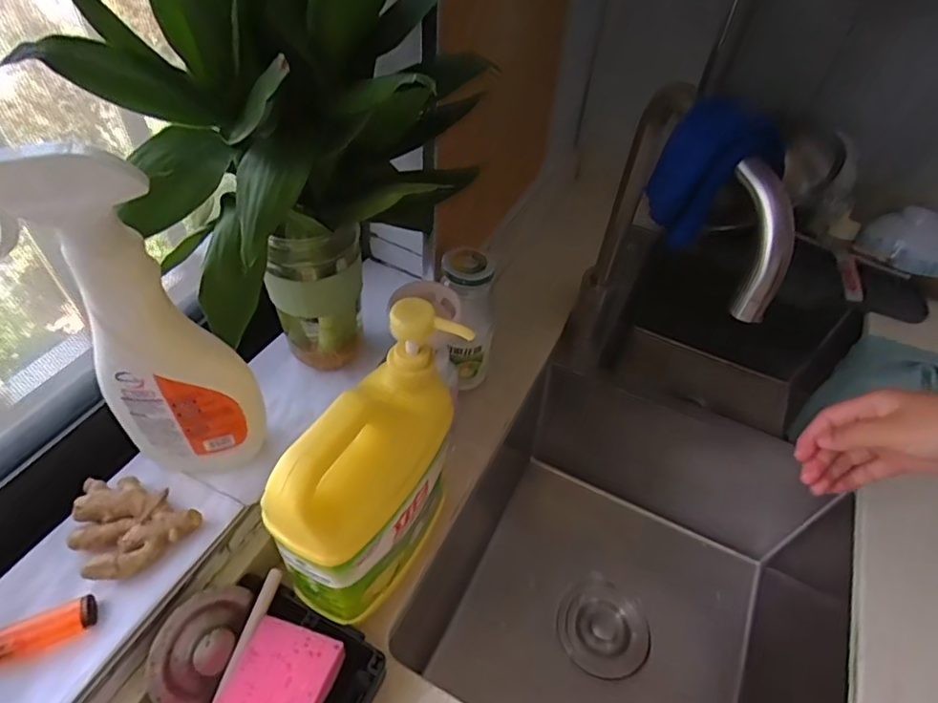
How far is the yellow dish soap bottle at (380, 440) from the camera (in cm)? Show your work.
Endpoints: (467, 328), (294, 590)
Physical size ≈ 21.7 cm
Size in the image = √((467 - 294)² + (590 - 328)²) = 314 px
Focal length ≈ 560 px
Distance from the camera = focal length × physical size / size in the image = 560 × 21.7 / 314 = 38.7 cm
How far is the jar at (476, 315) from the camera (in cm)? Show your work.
Endpoints: (467, 247), (467, 389)
Physical size ≈ 14.3 cm
Size in the image = 389 - 247 = 142 px
Distance from the camera = focal length × physical size / size in the image = 560 × 14.3 / 142 = 56.4 cm
